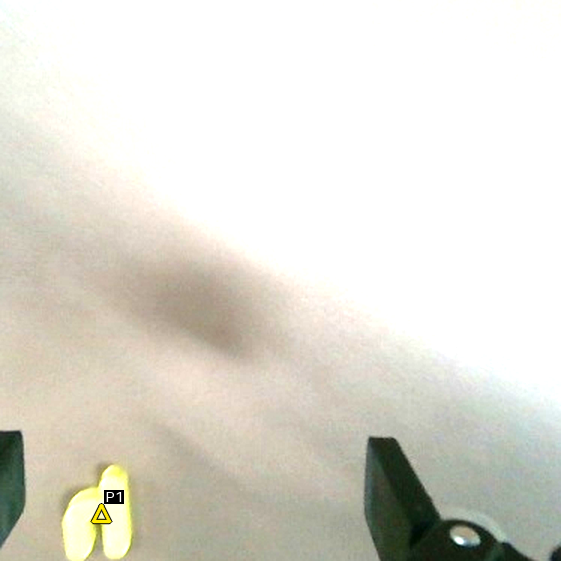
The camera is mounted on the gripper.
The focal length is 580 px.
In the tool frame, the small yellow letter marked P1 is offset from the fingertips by 4.0 centimeters left, 4.5 centimeters down and 5.2 centimeters forward.
